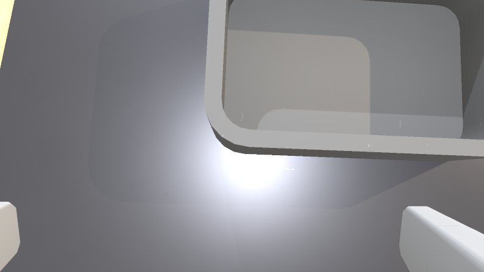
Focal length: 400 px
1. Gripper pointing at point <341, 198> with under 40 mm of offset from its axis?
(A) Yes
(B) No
B
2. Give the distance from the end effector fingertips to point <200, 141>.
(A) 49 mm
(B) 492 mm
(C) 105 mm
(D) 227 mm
C
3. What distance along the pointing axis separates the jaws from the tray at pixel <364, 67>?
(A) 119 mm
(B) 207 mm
A
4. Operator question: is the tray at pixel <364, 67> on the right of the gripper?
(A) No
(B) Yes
B
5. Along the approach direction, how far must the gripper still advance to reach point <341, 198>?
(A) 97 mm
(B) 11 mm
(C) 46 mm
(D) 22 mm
A
